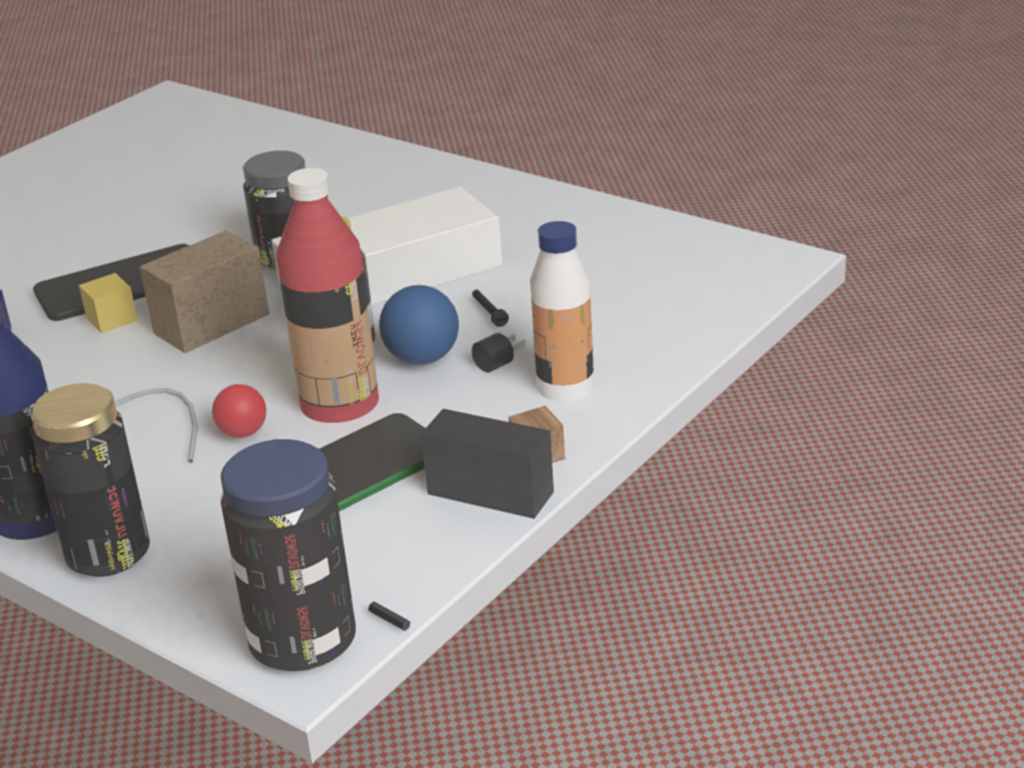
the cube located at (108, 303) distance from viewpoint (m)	1.46
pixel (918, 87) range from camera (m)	3.59
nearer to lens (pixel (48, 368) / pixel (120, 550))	pixel (120, 550)
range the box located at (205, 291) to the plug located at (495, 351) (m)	0.26
